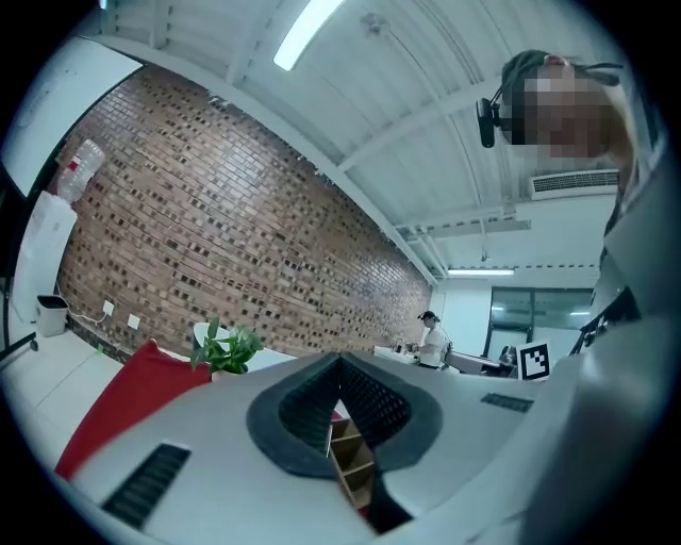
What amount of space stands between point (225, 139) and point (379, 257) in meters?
2.566

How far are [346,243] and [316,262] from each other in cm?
54.1

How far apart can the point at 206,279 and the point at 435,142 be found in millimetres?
2774

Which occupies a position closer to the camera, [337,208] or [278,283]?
[278,283]

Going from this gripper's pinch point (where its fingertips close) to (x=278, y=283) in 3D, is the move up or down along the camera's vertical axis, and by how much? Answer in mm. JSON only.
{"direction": "down", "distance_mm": 82}

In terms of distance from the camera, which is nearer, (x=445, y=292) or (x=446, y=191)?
(x=446, y=191)

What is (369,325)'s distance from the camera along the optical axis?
2.457 meters

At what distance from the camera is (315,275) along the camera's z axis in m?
1.823

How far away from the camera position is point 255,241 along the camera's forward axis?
1.406 metres

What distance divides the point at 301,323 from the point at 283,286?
0.459m

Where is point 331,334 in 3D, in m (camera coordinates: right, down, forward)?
(-0.122, 0.824, 1.970)

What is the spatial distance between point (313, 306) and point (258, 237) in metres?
0.938

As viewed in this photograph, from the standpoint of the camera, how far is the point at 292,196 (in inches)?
64.55

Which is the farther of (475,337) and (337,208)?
(475,337)

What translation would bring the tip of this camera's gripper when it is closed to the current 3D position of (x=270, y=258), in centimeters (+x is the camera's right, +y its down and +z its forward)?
(-69.1, -17.0, 138.6)

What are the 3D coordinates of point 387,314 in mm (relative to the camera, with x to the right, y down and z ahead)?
(838, 798, 2779)

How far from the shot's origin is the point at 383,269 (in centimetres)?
270.0

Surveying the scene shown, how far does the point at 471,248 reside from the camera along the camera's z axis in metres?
2.936

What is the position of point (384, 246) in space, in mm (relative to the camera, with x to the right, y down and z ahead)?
(757, -413, 2734)

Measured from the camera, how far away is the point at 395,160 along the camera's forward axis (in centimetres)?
189.6

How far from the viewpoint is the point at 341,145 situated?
1.947 meters

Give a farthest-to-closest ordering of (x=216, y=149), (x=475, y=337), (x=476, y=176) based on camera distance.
(x=475, y=337) > (x=476, y=176) > (x=216, y=149)

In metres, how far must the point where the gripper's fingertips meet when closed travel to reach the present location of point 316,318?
1.821

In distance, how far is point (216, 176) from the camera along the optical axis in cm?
114.4

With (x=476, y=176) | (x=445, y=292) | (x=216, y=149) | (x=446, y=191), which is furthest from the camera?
(x=445, y=292)

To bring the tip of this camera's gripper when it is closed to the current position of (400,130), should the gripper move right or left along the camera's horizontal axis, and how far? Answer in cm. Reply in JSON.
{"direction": "right", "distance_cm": 62.6}

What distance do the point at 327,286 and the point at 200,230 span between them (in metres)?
1.425
